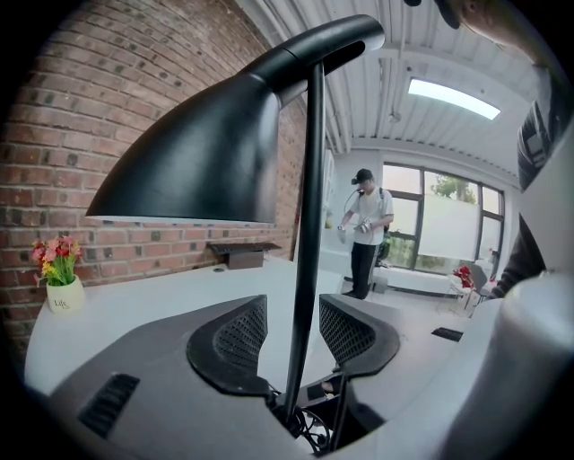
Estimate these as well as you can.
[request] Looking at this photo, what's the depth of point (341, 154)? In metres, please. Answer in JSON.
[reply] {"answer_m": 2.42}
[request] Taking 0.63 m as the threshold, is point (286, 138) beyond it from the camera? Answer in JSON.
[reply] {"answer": true}
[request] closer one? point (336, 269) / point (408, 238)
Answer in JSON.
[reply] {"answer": "point (336, 269)"}
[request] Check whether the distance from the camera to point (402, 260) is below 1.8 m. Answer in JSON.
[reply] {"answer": false}
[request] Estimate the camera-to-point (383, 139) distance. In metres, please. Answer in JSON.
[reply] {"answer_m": 2.01}
